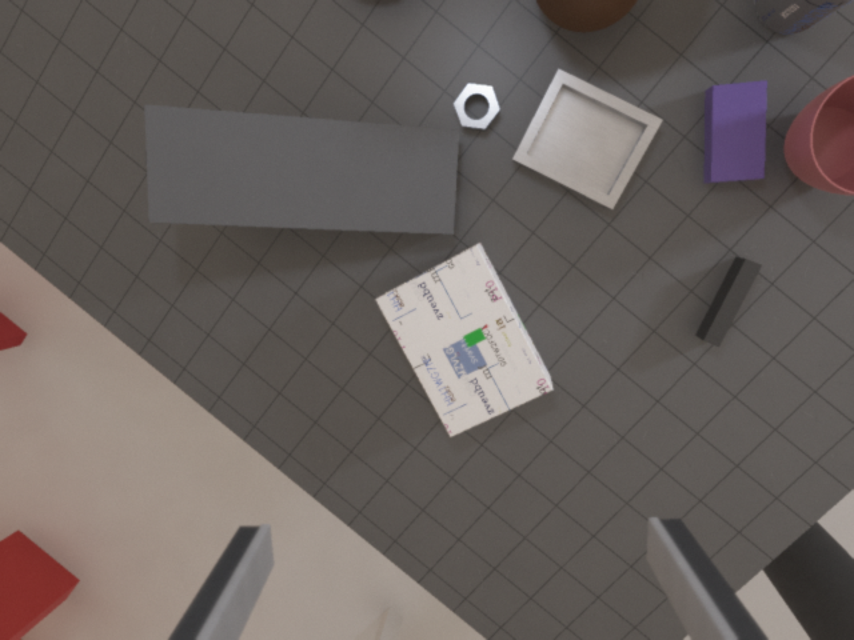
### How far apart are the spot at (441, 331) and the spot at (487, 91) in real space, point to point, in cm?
19.5 cm

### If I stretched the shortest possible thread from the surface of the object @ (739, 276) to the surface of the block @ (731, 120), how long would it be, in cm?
6.0 cm

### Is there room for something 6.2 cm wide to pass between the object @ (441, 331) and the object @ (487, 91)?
Yes

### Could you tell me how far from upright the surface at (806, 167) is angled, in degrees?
4°

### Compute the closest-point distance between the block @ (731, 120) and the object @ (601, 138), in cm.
3.6 cm

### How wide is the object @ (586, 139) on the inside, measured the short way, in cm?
5.9 cm

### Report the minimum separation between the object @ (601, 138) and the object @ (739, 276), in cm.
10.8 cm

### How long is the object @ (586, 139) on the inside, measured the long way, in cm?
7.3 cm

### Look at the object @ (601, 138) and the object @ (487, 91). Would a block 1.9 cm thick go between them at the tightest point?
Yes

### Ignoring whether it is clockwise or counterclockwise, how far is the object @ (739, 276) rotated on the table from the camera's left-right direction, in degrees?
68°

